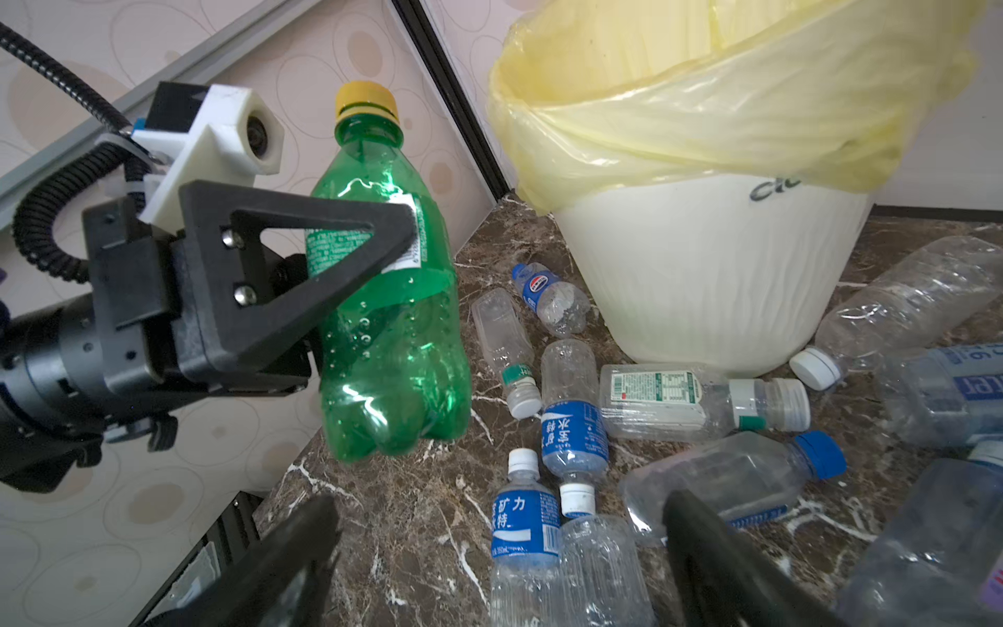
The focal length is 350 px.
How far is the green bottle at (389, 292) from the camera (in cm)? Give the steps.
True span ≈ 15.4 cm
Edges: (376, 83), (400, 454)
Apparent span = √((400 − 376)² + (454 − 83)²) = 372 px
Distance = focal length × true span ÷ apparent span = 350 × 15.4 ÷ 372 = 14.5 cm
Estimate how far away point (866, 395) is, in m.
0.298
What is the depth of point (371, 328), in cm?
13.9
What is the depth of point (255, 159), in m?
0.175
